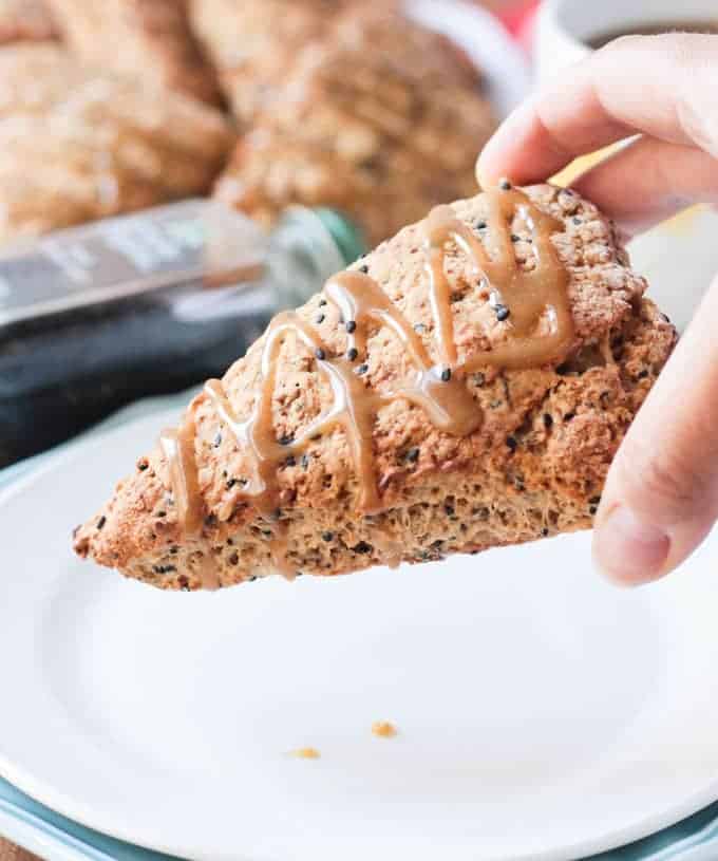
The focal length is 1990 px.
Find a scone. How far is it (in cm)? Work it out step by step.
Position in the image: (408, 408)
Edge pixels: (104, 564), (644, 285)
Apparent size = sqrt((644 - 104)**2 + (564 - 285)**2) = 608 px
Actual size ~ 10.5 cm
Depth = focal length * actual size / apparent size = 1990 * 10.5 / 608 = 34.4 cm
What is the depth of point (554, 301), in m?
0.340
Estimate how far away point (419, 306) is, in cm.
34.9
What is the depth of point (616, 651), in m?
0.387
